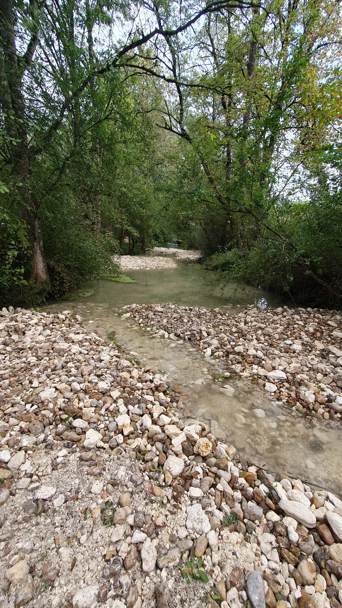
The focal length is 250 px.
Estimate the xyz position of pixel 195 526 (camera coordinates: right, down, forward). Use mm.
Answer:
(140, 1278, 1408)

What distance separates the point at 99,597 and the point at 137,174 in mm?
14196

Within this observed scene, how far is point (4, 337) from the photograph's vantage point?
3.44 metres

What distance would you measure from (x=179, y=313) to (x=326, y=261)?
118 inches

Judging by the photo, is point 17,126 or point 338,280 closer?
point 17,126

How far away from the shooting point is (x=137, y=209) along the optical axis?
43.1 feet

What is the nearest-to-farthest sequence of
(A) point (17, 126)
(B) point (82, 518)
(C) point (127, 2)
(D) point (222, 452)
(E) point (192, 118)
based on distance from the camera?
1. (B) point (82, 518)
2. (D) point (222, 452)
3. (A) point (17, 126)
4. (C) point (127, 2)
5. (E) point (192, 118)

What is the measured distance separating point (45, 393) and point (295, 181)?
538 centimetres

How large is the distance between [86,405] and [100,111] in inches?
192

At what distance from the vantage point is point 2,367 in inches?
109

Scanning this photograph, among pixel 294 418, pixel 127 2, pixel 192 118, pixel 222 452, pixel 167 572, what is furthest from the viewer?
pixel 192 118

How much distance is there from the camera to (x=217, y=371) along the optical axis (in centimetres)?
313

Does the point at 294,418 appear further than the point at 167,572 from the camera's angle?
Yes

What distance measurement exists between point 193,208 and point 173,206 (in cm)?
401

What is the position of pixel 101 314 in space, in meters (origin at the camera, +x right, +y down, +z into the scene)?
(-1.45, 0.23, 5.10)

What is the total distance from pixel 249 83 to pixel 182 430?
326 inches

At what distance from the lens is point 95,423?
210 centimetres

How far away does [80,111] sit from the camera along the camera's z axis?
426 centimetres

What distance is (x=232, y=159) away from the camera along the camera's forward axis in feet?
21.1

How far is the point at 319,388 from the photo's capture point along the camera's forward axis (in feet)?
8.77

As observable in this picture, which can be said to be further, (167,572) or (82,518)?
(82,518)

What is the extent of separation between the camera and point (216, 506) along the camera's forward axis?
1.53 m

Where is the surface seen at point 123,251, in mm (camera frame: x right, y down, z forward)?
(-2988, -3357, 15555)
